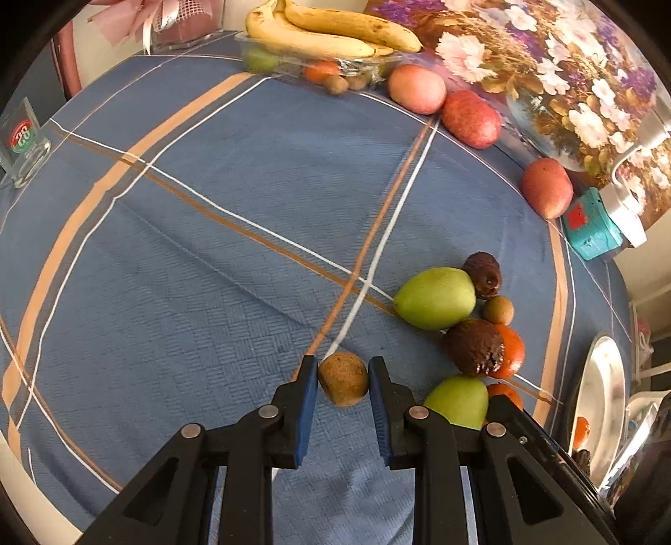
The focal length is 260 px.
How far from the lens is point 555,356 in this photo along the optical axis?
185 millimetres

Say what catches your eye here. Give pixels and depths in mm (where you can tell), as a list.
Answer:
- small brown kiwi-like fruit (343, 378): 106 mm
- glass (23, 147)

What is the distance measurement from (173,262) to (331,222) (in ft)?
0.354

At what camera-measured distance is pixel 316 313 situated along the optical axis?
14.9cm

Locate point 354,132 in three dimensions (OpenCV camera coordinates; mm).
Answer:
(14, -149, 205)

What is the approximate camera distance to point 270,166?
17.3cm

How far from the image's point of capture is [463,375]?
136 mm

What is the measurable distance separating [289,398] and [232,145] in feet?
0.636

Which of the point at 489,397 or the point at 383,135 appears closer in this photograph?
the point at 489,397

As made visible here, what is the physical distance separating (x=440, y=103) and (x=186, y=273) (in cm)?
31.4

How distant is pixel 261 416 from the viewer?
7.3 centimetres

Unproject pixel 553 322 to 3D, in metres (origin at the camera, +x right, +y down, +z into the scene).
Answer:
(0.216, 0.029, 0.193)

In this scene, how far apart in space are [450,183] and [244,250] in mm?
190

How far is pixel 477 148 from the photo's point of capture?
253 millimetres

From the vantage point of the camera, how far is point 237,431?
0.064 m

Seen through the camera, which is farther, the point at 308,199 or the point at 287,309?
the point at 308,199

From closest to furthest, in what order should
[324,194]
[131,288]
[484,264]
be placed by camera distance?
[131,288]
[484,264]
[324,194]

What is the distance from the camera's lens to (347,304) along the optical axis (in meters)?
0.155
